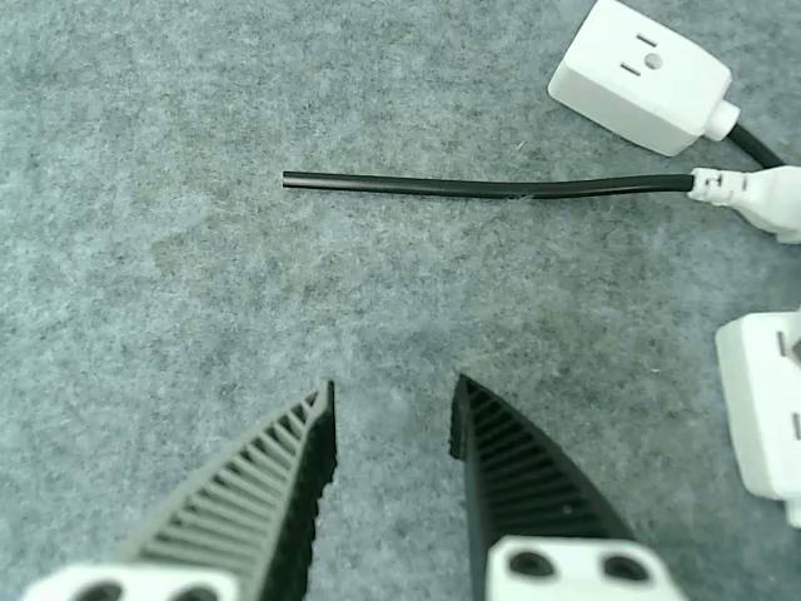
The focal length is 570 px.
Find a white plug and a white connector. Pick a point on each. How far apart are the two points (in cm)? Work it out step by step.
White plug: at (630, 74), depth ≈ 14.1 cm
White connector: at (766, 197), depth ≈ 13.8 cm
Offset in the image plane ≈ 4.4 cm
Depth offset = 14.1 - 13.8 = 0.3 cm
Distance = √(offset in the image plane² + depth offset²) = √(4.4² + 0.3²) = 4.4 cm
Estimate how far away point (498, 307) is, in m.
0.14
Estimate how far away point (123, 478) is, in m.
0.14
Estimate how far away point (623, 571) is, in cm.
7.3
